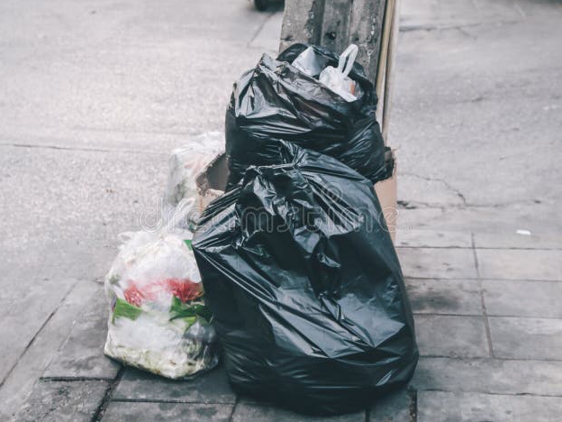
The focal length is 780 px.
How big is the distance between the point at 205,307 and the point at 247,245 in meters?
0.49

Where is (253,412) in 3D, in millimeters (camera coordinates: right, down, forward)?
(-99, 728, 2826)

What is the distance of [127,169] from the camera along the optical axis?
5.39 m

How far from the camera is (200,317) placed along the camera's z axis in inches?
121

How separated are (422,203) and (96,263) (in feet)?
6.54

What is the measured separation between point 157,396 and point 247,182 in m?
0.88

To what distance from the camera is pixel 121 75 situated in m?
7.36

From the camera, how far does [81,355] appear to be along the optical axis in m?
3.24

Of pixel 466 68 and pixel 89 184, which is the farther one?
pixel 466 68

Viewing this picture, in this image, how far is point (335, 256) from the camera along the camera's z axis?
8.72ft

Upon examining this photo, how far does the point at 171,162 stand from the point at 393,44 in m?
1.19

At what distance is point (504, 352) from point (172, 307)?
132 cm

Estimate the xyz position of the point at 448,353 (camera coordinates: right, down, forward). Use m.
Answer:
(0.67, 0.56, 3.11)

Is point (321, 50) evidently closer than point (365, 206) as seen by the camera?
No

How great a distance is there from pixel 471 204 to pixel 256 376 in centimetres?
245

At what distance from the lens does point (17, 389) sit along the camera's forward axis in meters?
3.22

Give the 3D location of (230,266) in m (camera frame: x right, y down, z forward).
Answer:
(-0.18, 0.19, 2.71)

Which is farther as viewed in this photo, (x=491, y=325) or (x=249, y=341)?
(x=491, y=325)

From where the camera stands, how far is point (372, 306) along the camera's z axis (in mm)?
2705

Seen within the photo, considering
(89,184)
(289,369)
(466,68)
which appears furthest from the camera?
(466,68)

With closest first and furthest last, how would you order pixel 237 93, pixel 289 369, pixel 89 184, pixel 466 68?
pixel 289 369
pixel 237 93
pixel 89 184
pixel 466 68

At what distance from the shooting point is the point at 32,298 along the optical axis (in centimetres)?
394

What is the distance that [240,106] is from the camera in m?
3.07
